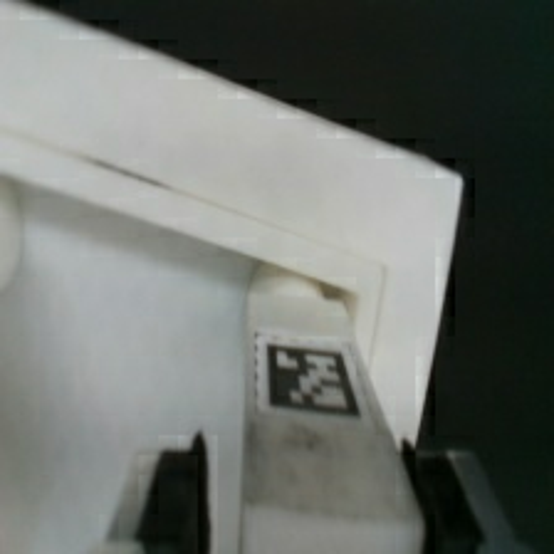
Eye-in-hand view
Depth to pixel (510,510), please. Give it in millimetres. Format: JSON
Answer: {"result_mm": 179}
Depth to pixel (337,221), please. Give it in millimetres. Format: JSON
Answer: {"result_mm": 124}
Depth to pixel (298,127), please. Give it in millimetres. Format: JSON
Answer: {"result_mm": 118}
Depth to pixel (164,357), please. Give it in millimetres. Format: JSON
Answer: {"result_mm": 154}
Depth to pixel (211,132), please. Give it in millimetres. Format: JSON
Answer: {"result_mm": 117}
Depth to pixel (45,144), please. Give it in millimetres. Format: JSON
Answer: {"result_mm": 115}
